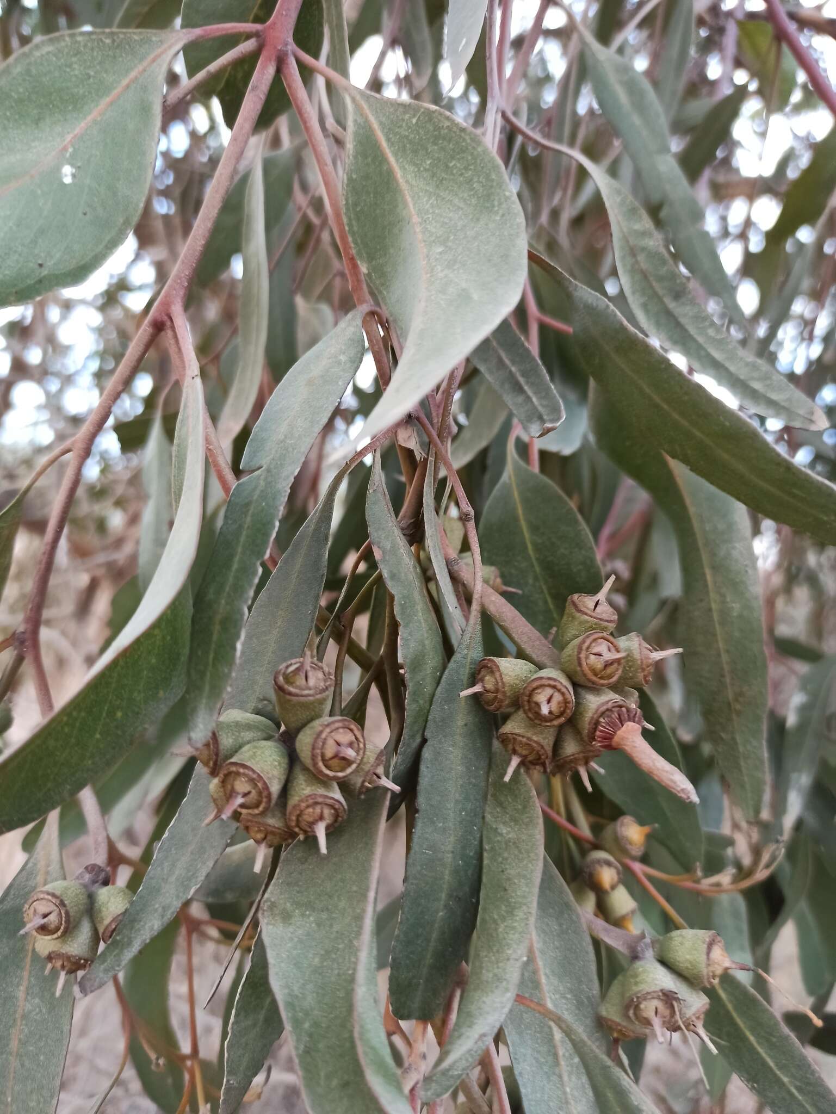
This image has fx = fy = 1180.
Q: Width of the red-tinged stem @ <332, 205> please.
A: Close to 0.1 inches.
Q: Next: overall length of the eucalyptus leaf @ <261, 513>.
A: Around 3.4 inches long.
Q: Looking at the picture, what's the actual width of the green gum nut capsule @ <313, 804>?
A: Maybe 0.4 inches.
